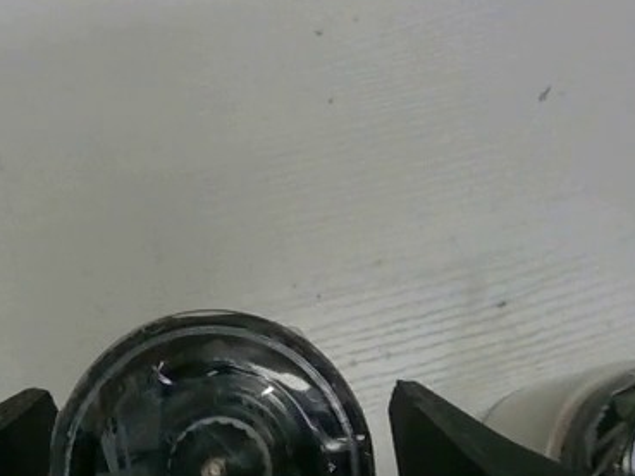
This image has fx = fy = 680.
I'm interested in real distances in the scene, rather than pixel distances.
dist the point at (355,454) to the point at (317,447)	0.007 m
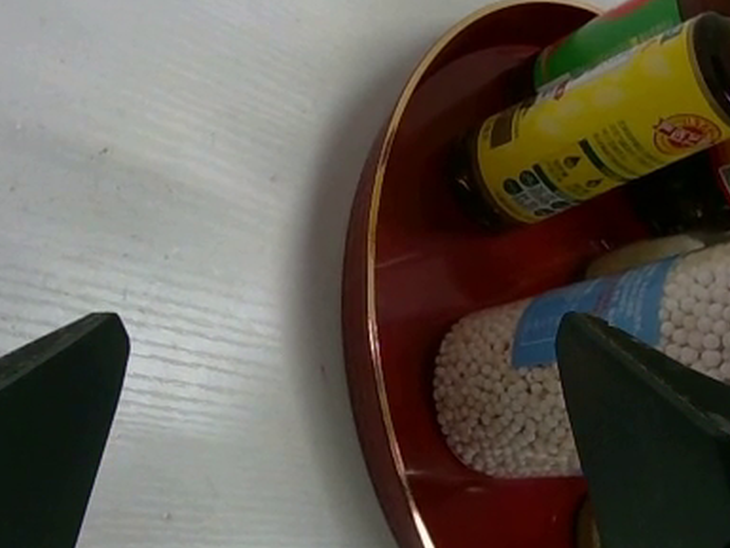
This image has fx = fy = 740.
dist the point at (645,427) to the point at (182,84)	0.176 m
